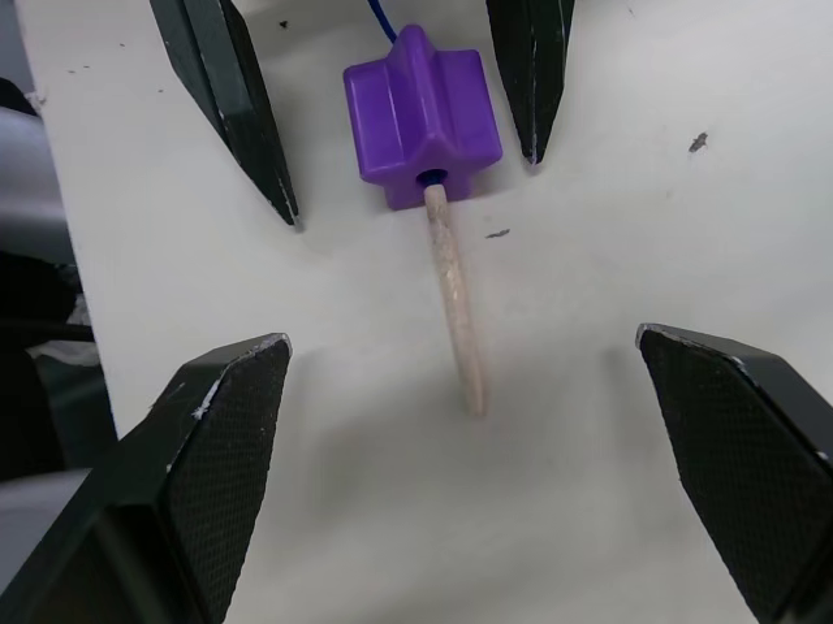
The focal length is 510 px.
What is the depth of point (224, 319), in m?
0.124
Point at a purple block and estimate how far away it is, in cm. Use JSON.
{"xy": [421, 104], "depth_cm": 10.6}
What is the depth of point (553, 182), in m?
0.128
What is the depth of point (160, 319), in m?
0.124
